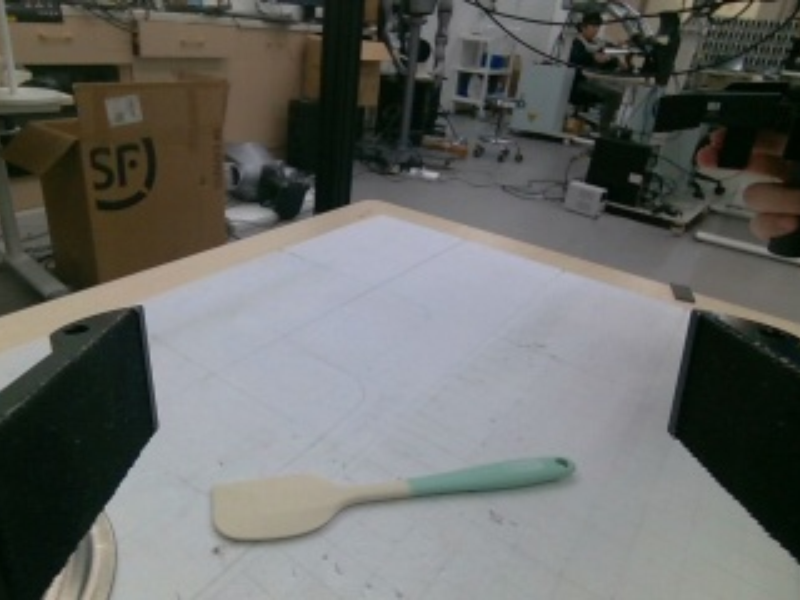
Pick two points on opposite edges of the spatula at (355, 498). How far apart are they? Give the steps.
Actual size ≈ 20.7 cm
Opposite edges: (210, 516), (570, 474)
Apparent size = sqrt((570 - 210)^2 + (516 - 474)^2) = 362 px
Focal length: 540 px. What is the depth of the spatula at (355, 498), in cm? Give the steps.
Distance from the camera = focal length * actual size / apparent size = 540 * 20.7 / 362 = 30.9 cm
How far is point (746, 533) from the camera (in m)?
0.30
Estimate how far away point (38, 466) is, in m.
0.06
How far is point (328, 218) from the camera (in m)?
0.75
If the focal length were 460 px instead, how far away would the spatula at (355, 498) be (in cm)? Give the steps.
Distance from the camera = focal length * actual size / apparent size = 460 * 20.7 / 362 = 26.3 cm
